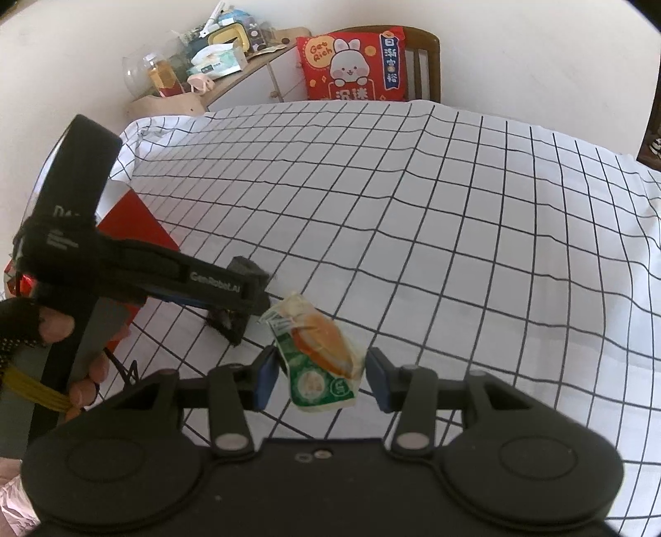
[request] Which one is deeper in the image, the black packet at [225, 324] or the red rabbit cushion at [351, 66]?
[reply] the red rabbit cushion
[request] Does the cluttered wooden cabinet at [246, 87] fall at a range of less than 30 centimeters from the camera? (yes/no)
[reply] no
[request] What is the true 3D distance from the cluttered wooden cabinet at [246, 87] to the black packet at [225, 324] in centimetres?
[reply] ~72.4 centimeters
[request] How far from the camera would you say the checked tablecloth at [455, 215] is in centimetres?
[reply] ~27.5 centimeters
[request] Judging by depth only, is the surface at [298, 116] nearer to the viewer than the surface at [287, 264]? (yes/no)
[reply] no
[request] In this photo, does the surface at [364, 171] lie less than 20 centimeters from the point the shot was taken from? (yes/no)
[reply] no
[request] Depth of the surface at [517, 144] from the viewer in centimetres?
[reply] ~31.5 centimeters
[request] Tell me how much more distant the surface at [496, 91] is than the surface at [524, 169]. Give it in centimetres.
[reply] ~47.7 centimeters
